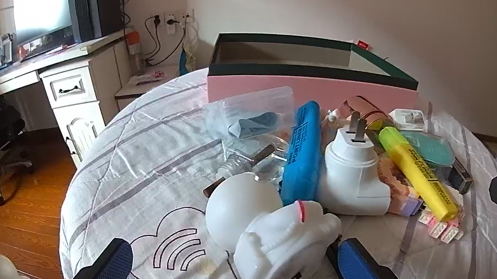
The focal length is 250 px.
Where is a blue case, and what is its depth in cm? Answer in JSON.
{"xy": [299, 180], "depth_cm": 15.0}
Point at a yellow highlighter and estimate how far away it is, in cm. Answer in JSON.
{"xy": [434, 193], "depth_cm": 13.1}
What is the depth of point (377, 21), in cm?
116.3
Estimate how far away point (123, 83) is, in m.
1.18
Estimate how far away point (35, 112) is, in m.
1.56
